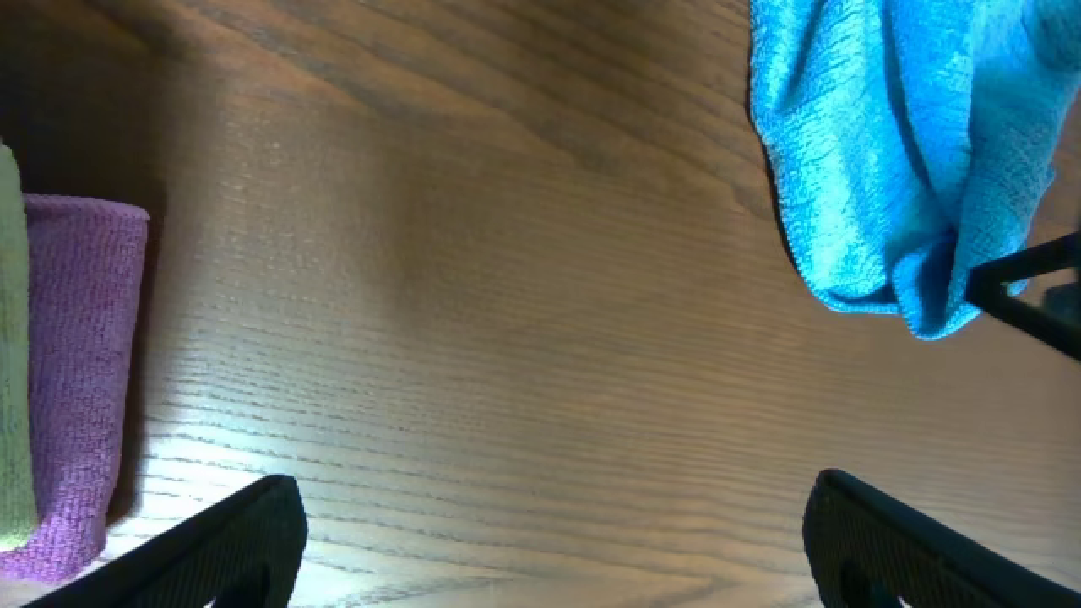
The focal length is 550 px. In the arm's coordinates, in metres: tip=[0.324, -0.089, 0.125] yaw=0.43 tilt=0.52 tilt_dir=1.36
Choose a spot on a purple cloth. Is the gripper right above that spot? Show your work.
Purple cloth: pixel (88, 233)
Going straight down, the gripper lands at: (435, 373)
Gap right in the picture ≈ -0.106 m
Gap up in the picture ≈ 0.051 m
Picture right, in the arm's axes = (cos(yaw), sin(yaw)) = (cos(0.43), sin(0.43)) = (0.909, 0.417)
Picture up, in the arm's axes = (-sin(yaw), cos(yaw)) = (-0.417, 0.909)
Move = gap right × picture right + gap up × picture up = -0.106 × (0.909, 0.417) + 0.051 × (-0.417, 0.909) = (-0.118, 0.002) m
Goal = tip + move = (0.324, -0.089) + (-0.118, 0.002) = (0.206, -0.087) m
Length of the move = √((-0.118)² + 0.002²) = 0.118 m
Lined up (within 0.02 m)? 0.118 ≥ 0.02, so no
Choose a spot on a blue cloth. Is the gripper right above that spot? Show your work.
Blue cloth: pixel (914, 92)
Going straight down, the gripper lands at: (435, 373)
Gap right in the picture ≈ 0.230 m
Gap up in the picture ≈ 0.132 m
Picture right, in the arm's axes = (cos(yaw), sin(yaw)) = (cos(0.43), sin(0.43)) = (0.909, 0.417)
Picture up, in the arm's axes = (-sin(yaw), cos(yaw)) = (-0.417, 0.909)
Move = gap right × picture right + gap up × picture up = 0.230 × (0.909, 0.417) + 0.132 × (-0.417, 0.909) = (0.154, 0.216) m
Goal = tip + move = (0.324, -0.089) + (0.154, 0.216) = (0.478, 0.127) m
Length of the move = √(0.154² + 0.216²) = 0.265 m
Lined up (within 0.02 m)? 0.265 ≥ 0.02, so no
